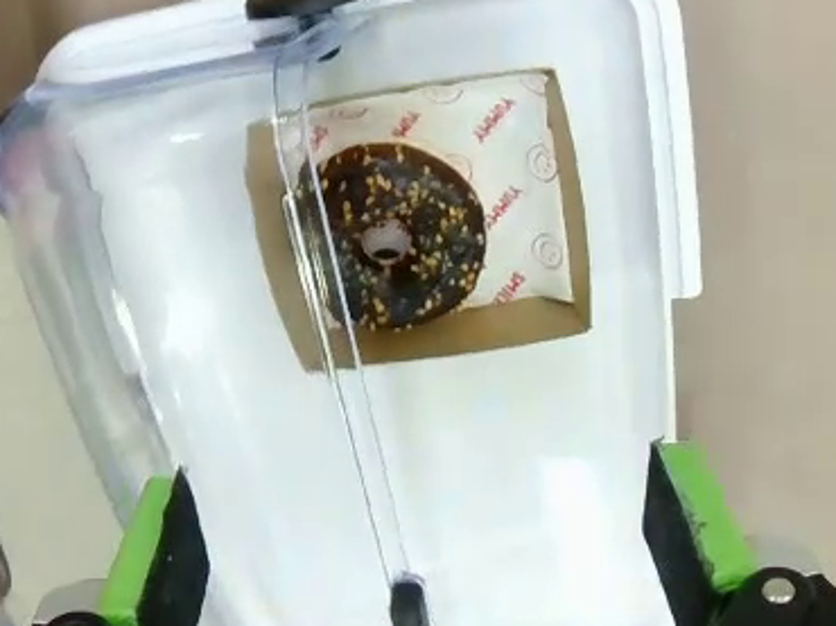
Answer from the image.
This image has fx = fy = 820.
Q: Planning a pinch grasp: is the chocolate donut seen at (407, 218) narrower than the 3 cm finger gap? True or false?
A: False
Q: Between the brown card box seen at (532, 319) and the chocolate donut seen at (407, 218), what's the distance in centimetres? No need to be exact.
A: I get 8 cm.
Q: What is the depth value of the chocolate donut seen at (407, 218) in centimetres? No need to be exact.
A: Maybe 37 cm.
